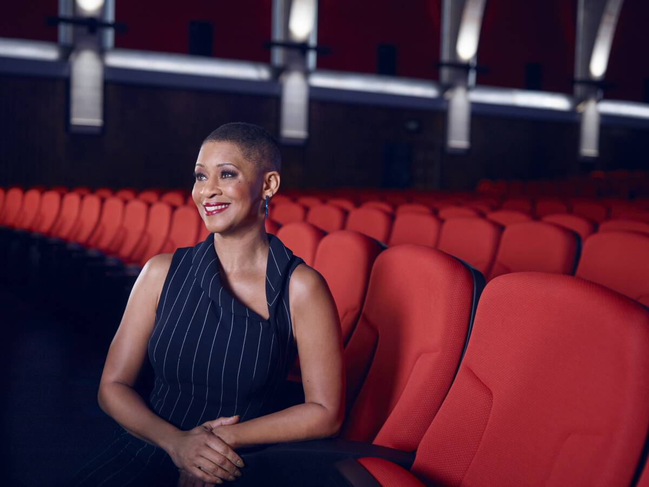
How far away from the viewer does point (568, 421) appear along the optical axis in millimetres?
1167

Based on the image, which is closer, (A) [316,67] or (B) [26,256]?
(B) [26,256]

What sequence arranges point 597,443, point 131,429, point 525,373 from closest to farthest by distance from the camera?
1. point 597,443
2. point 525,373
3. point 131,429

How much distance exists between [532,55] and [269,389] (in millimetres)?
20165

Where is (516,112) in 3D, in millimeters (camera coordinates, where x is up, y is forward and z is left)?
(3863, 19562, -5671)

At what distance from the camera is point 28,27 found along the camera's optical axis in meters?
13.7

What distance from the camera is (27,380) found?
3.73 metres

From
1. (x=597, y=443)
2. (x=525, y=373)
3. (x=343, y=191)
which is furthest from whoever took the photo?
(x=343, y=191)

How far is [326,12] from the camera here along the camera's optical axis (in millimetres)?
17109

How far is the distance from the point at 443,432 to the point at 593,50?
20790 mm

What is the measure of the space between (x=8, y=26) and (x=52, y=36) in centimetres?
83

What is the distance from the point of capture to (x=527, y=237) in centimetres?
290

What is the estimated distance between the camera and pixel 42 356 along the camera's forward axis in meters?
4.22

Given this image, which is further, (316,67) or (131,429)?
(316,67)

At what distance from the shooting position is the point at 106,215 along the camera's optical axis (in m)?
6.52

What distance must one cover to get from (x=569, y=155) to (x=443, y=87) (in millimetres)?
5154

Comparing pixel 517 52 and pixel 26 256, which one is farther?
pixel 517 52

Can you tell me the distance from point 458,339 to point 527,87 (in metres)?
19.8

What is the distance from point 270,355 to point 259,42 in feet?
51.1

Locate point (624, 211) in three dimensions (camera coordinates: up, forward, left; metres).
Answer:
(0.26, 5.34, -2.43)

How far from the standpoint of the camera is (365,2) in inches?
692

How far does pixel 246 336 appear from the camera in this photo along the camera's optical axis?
1665 mm

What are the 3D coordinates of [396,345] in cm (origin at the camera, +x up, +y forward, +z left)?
(-28, 180, -20)
